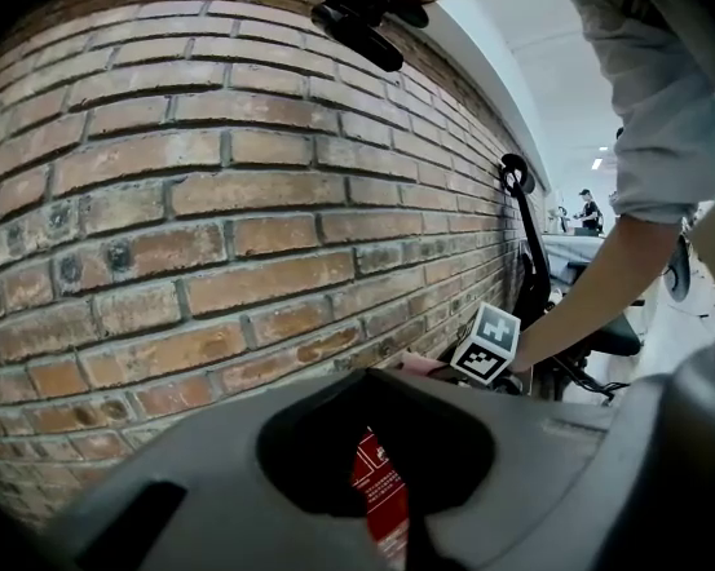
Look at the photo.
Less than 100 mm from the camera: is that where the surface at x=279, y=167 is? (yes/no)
No.
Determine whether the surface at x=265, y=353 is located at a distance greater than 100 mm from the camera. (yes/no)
Yes.
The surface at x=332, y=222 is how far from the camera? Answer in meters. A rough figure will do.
Around 0.28 m.
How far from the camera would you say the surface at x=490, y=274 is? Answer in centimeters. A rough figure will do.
69 cm or so.
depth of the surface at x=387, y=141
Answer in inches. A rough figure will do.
Around 12 in.
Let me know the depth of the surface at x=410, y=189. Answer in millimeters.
Maybe 367 mm.
